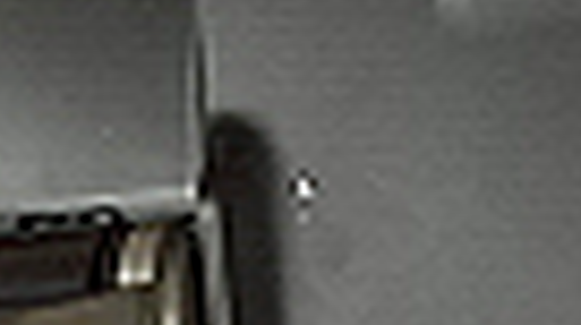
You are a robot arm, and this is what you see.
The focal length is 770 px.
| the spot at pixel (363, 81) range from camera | 16.3 in. |
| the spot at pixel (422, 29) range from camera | 16.3 in. |
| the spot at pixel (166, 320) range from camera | 13.0 in. |
